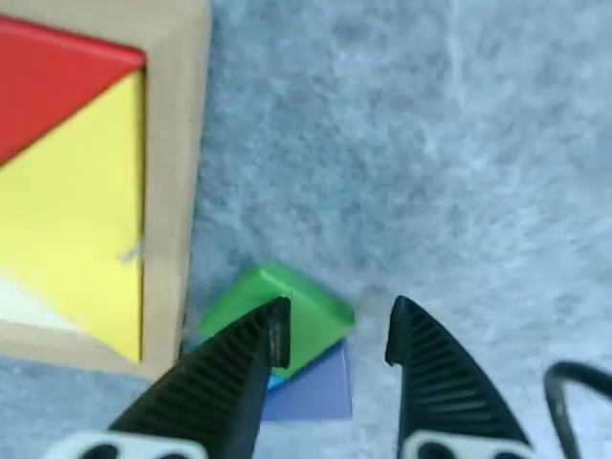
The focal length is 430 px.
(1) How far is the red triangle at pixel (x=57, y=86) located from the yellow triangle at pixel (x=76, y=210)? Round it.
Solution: 3 cm.
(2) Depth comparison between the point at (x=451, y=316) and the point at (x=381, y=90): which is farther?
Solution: The point at (x=451, y=316).
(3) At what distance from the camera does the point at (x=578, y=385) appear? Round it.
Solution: 16 cm.
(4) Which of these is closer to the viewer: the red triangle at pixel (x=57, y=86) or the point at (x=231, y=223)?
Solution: The red triangle at pixel (x=57, y=86).
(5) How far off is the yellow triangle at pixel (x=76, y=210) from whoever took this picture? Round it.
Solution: 10 cm.
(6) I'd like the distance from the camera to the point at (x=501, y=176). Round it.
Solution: 10 cm.
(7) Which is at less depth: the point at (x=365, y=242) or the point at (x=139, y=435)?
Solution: The point at (x=139, y=435).
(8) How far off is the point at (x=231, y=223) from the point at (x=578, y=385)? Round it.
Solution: 14 cm.
